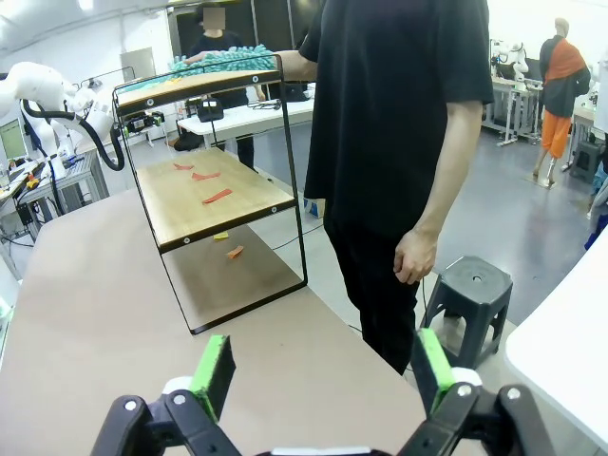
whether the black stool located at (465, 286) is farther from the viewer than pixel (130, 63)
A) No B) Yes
A
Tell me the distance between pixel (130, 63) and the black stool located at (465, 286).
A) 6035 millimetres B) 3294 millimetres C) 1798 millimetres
A
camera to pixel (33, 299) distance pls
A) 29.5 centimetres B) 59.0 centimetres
B
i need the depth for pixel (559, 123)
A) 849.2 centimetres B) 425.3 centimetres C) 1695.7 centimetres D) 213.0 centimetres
D
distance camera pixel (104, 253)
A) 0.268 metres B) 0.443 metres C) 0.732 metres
C
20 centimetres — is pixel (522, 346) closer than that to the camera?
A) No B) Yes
A
